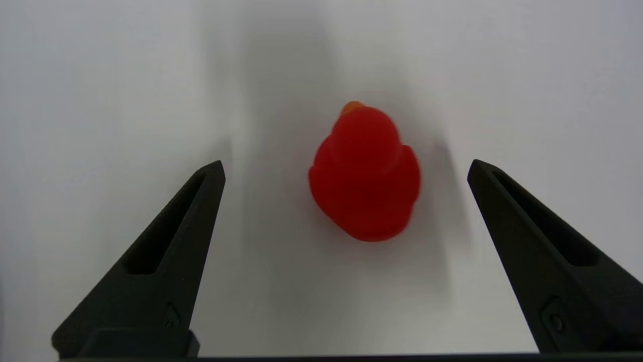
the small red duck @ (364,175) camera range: 11.6 centimeters
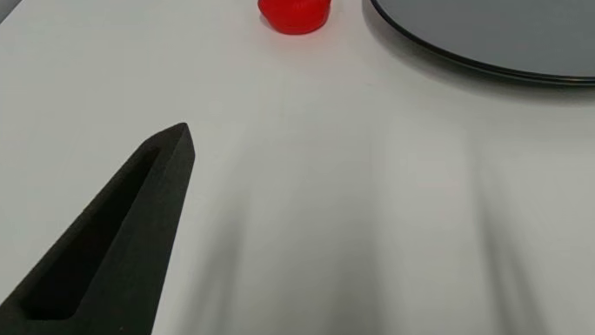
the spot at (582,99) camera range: 26.5 centimeters
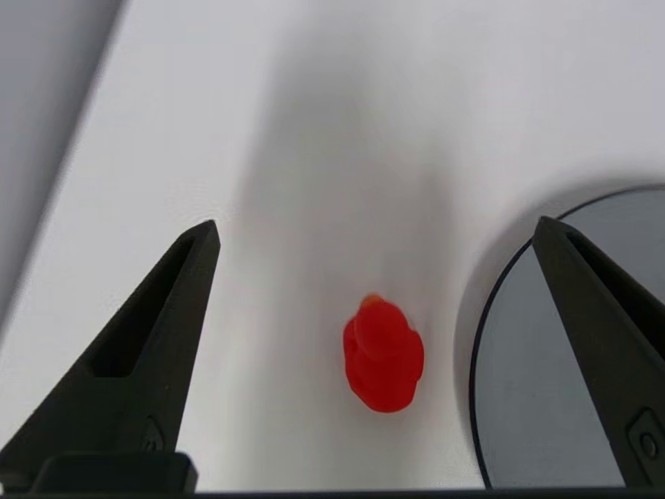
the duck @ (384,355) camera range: 20.5 centimeters
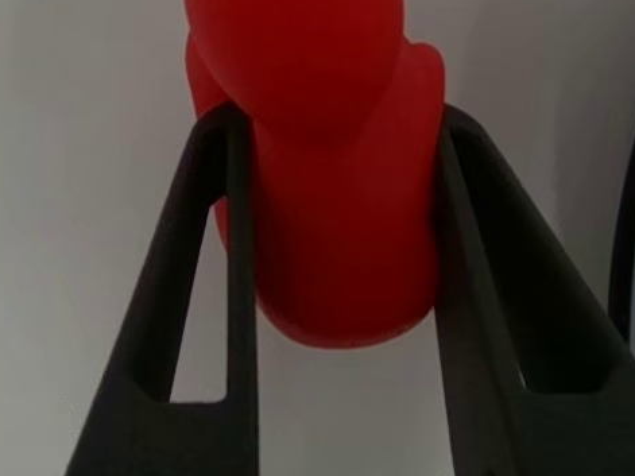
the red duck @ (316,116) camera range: 10.1 centimeters
